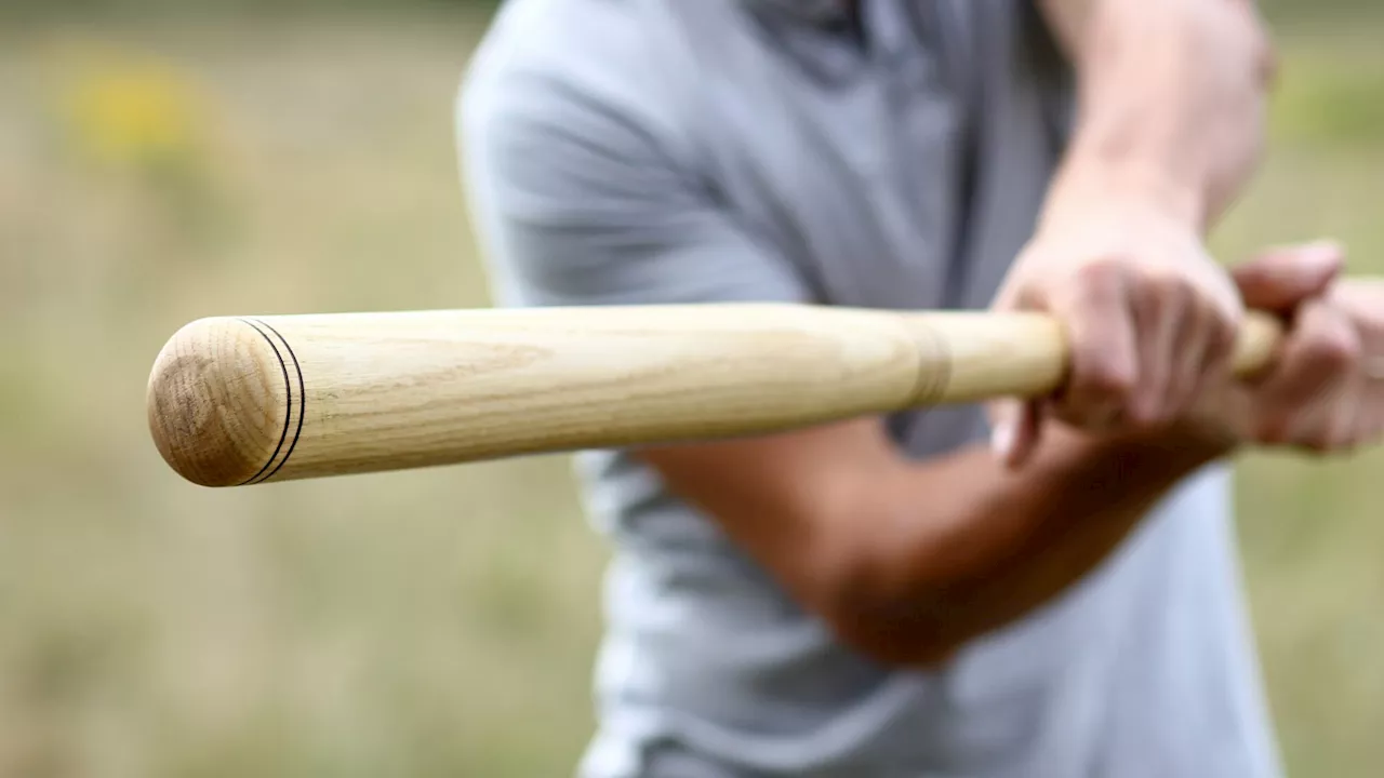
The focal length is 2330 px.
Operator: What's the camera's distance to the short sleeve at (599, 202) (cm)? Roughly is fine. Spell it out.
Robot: one hundred forty-three centimetres
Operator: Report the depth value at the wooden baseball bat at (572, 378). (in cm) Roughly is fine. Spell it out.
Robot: ninety-nine centimetres
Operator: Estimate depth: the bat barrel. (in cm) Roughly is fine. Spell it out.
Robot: ninety-two centimetres
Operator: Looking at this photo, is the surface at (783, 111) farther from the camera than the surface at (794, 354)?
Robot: yes
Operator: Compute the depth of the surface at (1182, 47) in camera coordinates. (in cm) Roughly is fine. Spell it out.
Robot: one hundred forty-nine centimetres
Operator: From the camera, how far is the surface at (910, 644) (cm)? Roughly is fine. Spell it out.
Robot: one hundred fifty centimetres
